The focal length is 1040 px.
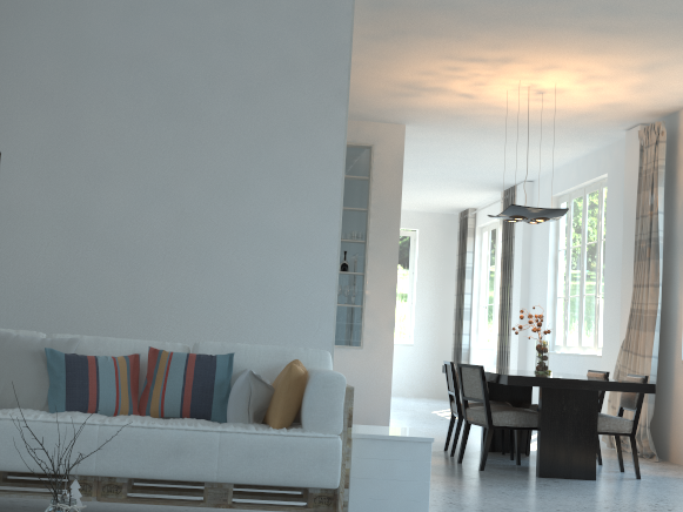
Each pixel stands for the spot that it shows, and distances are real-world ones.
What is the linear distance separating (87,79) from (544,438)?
4.15 metres

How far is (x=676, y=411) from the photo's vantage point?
375 inches

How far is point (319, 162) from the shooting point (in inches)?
251

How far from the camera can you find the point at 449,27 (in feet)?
25.0

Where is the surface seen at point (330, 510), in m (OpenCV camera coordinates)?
(-0.05, 1.13, 4.67)

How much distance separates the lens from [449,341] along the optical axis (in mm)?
18314

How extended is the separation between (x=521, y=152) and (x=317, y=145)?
639 centimetres

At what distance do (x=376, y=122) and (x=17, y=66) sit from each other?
17.9ft

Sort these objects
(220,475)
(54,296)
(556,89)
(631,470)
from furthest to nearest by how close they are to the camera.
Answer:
1. (556,89)
2. (631,470)
3. (54,296)
4. (220,475)

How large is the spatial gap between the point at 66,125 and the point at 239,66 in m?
1.11

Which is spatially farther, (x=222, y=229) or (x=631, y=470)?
(x=631, y=470)

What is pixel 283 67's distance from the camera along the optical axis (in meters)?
6.38

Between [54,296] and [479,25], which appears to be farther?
[479,25]

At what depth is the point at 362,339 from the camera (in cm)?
1092

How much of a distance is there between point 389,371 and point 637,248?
2.79 m

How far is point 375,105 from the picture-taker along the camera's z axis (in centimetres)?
1028

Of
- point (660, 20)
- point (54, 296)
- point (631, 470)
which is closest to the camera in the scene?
point (54, 296)

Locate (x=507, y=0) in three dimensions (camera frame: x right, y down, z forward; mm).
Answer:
(1108, -1713, 6969)

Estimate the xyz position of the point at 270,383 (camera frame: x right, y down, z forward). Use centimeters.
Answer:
(-34, 61, 499)

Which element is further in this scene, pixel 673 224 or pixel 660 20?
pixel 673 224

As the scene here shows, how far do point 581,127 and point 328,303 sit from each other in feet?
17.7

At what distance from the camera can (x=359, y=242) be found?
433 inches

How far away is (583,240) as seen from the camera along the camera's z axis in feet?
41.1
